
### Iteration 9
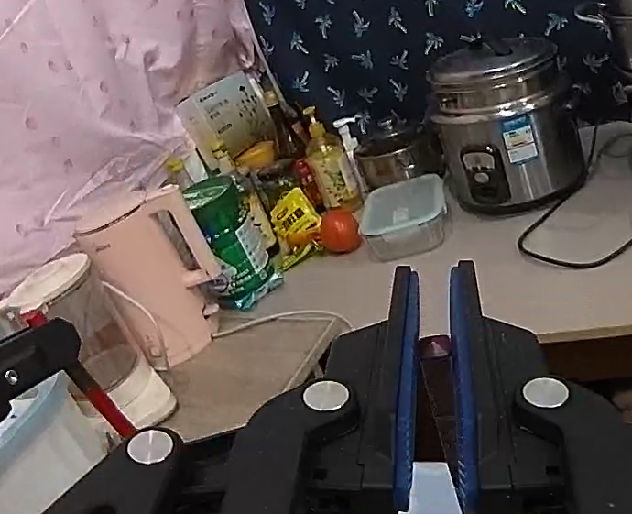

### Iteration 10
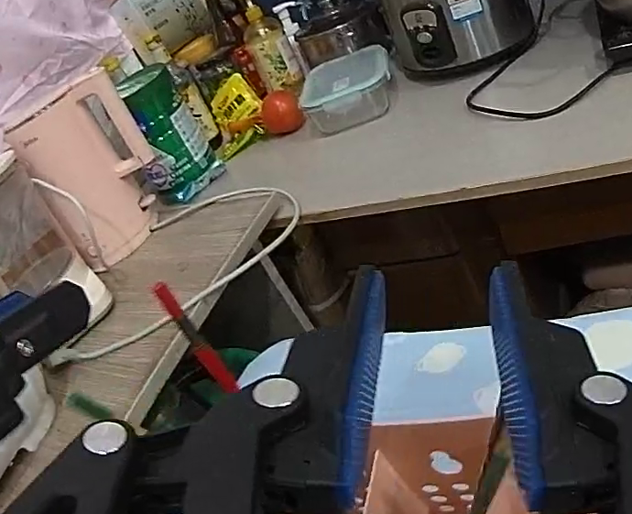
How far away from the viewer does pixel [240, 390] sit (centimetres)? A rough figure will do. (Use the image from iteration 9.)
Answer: Looks like 74 centimeters.
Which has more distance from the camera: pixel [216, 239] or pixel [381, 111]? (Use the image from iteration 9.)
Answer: Pixel [381, 111].
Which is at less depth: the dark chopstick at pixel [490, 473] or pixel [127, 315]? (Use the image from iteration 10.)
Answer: Should be the dark chopstick at pixel [490, 473].
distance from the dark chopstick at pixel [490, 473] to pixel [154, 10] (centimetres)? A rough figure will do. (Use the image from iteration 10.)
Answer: About 114 centimeters apart.
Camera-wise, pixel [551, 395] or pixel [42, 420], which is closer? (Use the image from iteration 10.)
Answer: Should be pixel [551, 395].
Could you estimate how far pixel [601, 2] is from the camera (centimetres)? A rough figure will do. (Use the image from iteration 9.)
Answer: Around 89 centimeters.
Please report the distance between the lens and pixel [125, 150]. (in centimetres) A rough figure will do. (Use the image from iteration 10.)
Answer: Maybe 80 centimeters.
